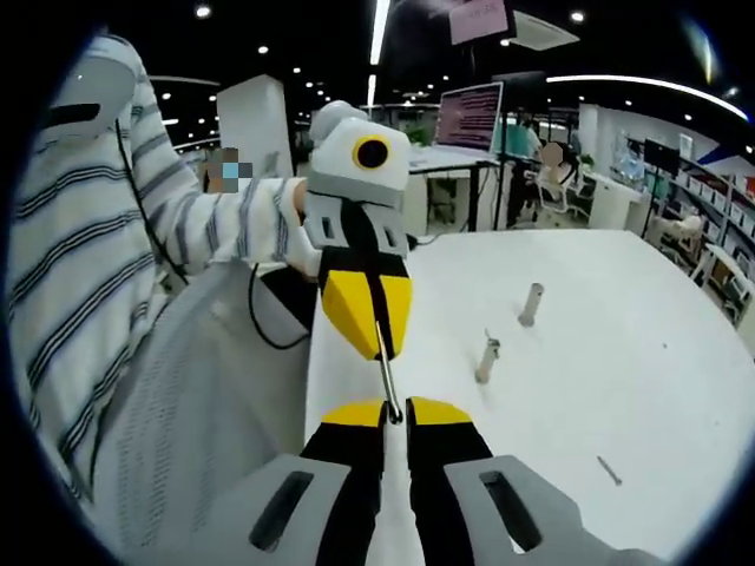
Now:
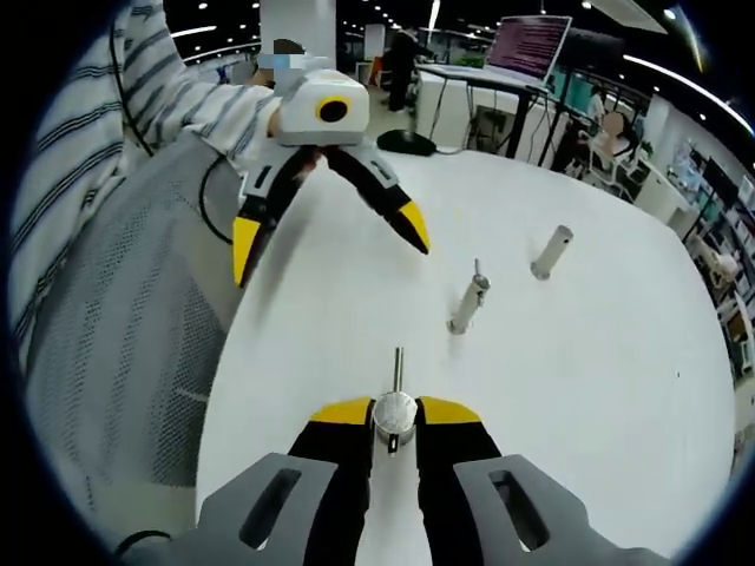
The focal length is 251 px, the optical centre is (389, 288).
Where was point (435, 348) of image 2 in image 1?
[471, 397]
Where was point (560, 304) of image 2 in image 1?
[548, 339]
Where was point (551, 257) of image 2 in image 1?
[532, 308]
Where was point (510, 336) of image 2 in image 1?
[519, 374]
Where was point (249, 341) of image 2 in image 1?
hidden
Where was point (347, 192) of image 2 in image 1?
hidden
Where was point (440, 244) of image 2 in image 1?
[448, 324]
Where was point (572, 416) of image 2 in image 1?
[584, 410]
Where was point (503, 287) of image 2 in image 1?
[503, 341]
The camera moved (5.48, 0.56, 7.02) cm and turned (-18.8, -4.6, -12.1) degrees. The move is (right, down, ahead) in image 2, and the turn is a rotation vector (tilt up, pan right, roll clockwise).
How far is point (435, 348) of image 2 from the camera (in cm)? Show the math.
In image 1: (471, 397)
Lens distortion: too large to triangulate
Depth by eye ~ 19.6 cm
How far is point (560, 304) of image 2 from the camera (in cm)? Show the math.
In image 1: (548, 339)
Lens distortion: too large to triangulate
Depth by eye ~ 22.5 cm
